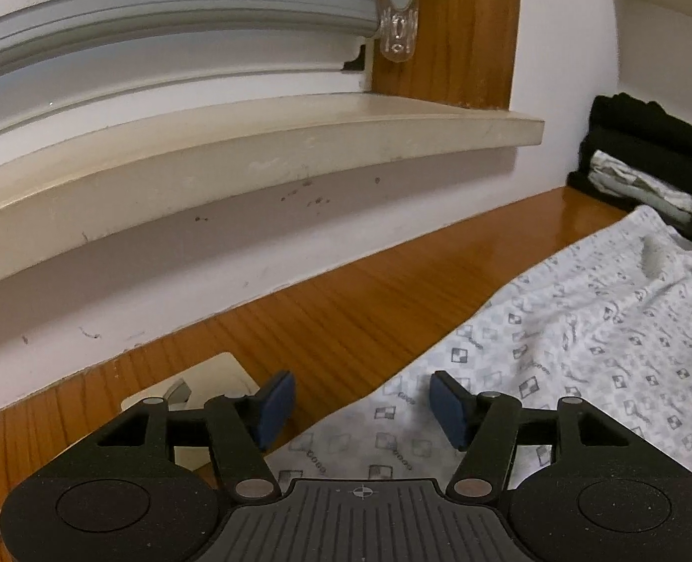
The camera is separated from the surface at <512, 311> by 208 mm.
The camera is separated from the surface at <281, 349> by 194 mm.
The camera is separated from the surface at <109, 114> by 190 mm.
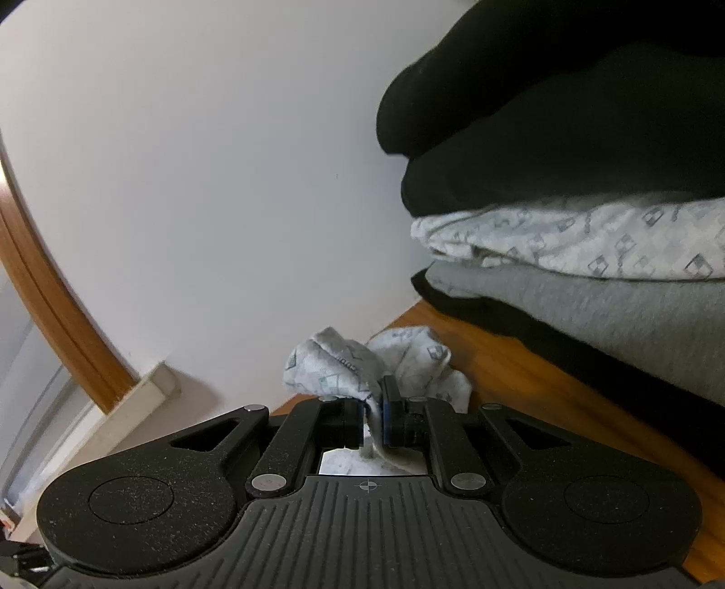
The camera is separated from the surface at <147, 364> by 290 mm.
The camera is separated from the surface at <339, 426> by 91 mm.
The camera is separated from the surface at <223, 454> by 62 mm.
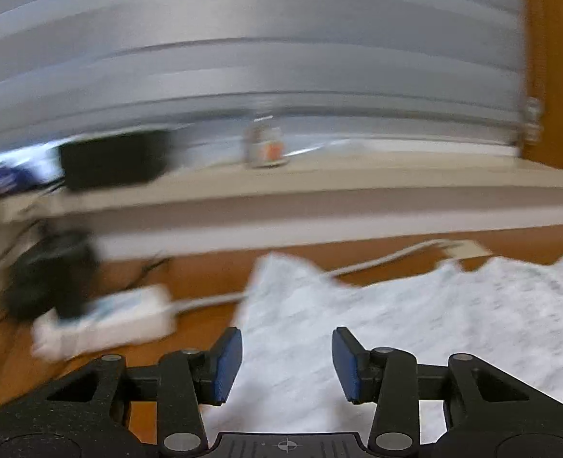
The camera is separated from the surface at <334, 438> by 59 mm.
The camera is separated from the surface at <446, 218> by 516 mm.
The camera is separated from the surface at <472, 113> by 534 mm.
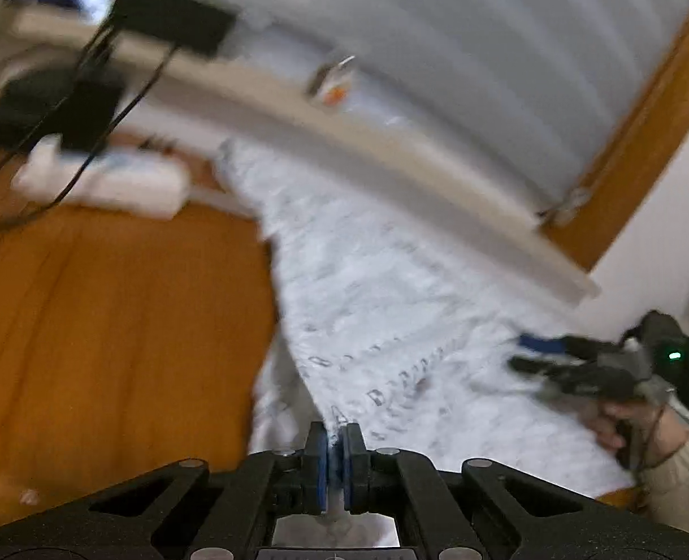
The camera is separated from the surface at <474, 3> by 475 mm.
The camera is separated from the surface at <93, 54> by 217 mm.
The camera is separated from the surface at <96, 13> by 322 mm.
